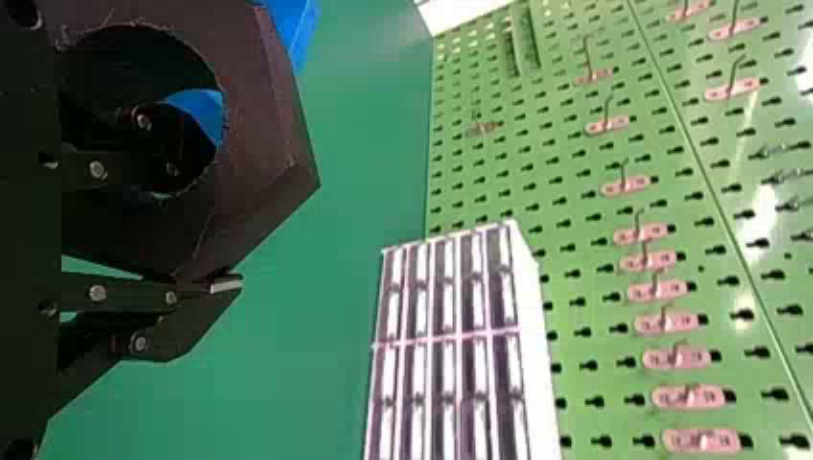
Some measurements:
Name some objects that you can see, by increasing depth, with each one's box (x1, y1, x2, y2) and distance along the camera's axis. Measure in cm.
1. blue plastic object: [165, 0, 318, 146], 43.2 cm
2. pink pegboard hook: [652, 383, 727, 410], 52.1 cm
3. pink pegboard hook: [642, 339, 711, 370], 54.7 cm
4. pink pegboard hook: [635, 309, 702, 335], 56.9 cm
5. pink pegboard hook: [627, 268, 688, 303], 60.2 cm
6. pink pegboard hook: [619, 240, 679, 272], 63.3 cm
7. pink pegboard hook: [614, 224, 669, 245], 65.3 cm
8. pink pegboard hook: [704, 56, 761, 102], 71.0 cm
9. pink pegboard hook: [602, 157, 652, 197], 71.2 cm
10. pink pegboard hook: [709, 0, 761, 40], 77.3 cm
11. pink pegboard hook: [585, 94, 631, 136], 79.1 cm
12. green metal pegboard: [428, 0, 813, 458], 84.9 cm
13. pink pegboard hook: [575, 34, 614, 84], 87.4 cm

